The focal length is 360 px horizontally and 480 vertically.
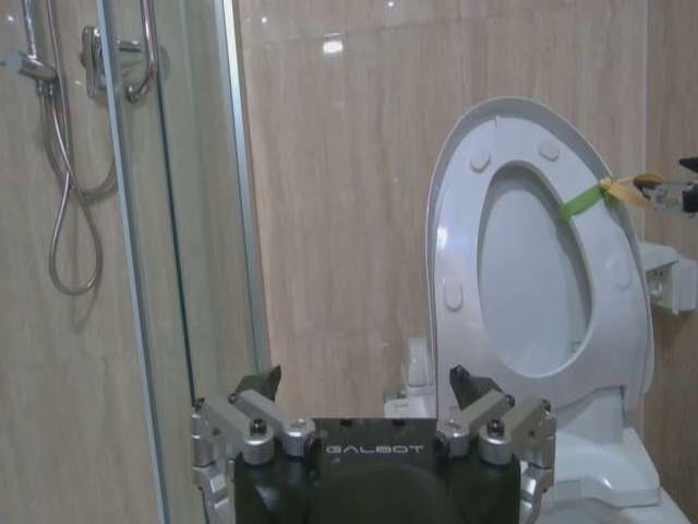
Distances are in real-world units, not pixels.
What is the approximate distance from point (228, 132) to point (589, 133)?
964 mm

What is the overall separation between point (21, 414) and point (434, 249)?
1195 mm

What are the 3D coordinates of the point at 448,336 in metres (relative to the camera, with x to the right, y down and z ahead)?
(0.171, 0.092, 0.610)

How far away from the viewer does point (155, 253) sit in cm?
53.7

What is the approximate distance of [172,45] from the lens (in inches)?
26.15

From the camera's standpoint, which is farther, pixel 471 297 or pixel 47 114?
pixel 47 114

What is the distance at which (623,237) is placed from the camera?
629mm

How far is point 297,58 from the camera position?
37.17 inches

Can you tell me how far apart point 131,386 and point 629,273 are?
3.980ft

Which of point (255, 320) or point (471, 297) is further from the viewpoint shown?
point (255, 320)

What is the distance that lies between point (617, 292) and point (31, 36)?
140.8 cm

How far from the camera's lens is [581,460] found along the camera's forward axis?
585 mm

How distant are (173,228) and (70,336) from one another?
2.328 ft

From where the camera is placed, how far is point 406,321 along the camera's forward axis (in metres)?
0.967

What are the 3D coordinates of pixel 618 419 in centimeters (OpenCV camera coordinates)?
(46.3, 19.8, 59.9)

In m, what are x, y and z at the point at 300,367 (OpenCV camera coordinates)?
(-0.133, 0.206, 0.962)

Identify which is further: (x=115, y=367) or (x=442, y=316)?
(x=115, y=367)

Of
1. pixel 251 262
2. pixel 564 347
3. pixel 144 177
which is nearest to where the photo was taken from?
pixel 144 177

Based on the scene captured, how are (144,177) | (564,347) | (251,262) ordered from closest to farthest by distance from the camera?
1. (144,177)
2. (564,347)
3. (251,262)

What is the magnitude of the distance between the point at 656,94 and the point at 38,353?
1.768 meters

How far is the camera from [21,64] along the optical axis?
86.8 centimetres

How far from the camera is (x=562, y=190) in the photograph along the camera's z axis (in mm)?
663

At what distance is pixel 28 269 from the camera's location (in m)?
1.000
